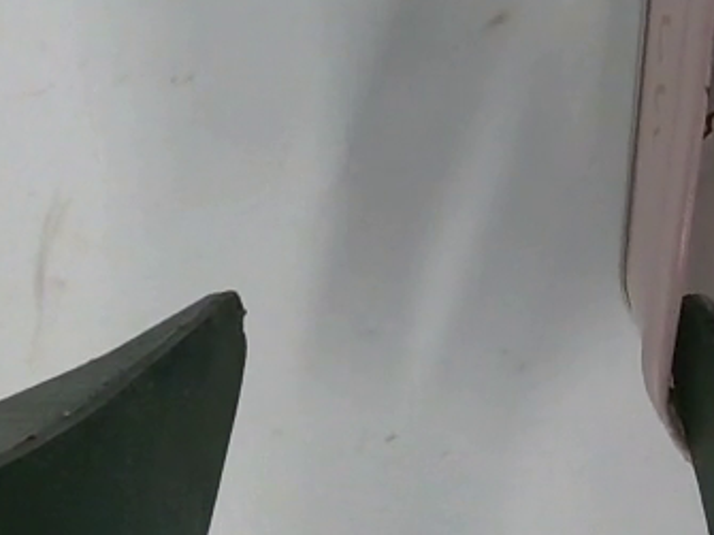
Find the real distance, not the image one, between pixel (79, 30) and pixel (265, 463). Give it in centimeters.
Looks like 11.7 cm.
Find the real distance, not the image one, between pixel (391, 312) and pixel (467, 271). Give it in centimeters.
Looks like 2.2 cm.
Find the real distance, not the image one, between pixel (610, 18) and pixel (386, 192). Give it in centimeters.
Looks like 6.4 cm.
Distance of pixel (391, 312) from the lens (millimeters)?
Its depth is about 205 mm.
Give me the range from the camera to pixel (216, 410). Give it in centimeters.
Roughly 13.9 cm.
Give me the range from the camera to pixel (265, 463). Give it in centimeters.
I'd estimate 22.6 cm.
